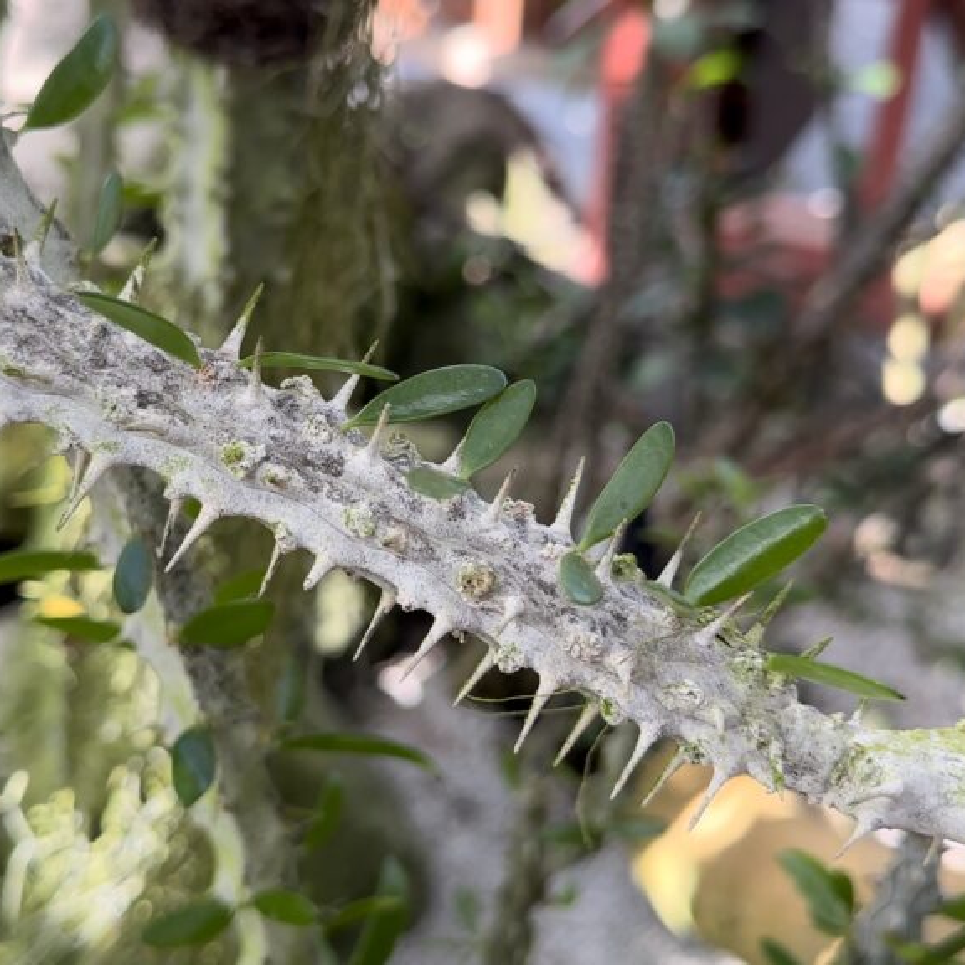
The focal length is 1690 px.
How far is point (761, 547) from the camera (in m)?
0.222
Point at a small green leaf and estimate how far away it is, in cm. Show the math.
Location: (433, 394)
Endpoints: (345, 424), (503, 376)
Size in pixels = √((503 - 345)² + (424 - 376)²) = 165 px
True size ≈ 2.2 cm
Depth = focal length × true size / size in pixels = 1690 × 2.2 / 165 = 22.5 cm
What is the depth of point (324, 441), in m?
0.215
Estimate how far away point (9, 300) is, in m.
0.213
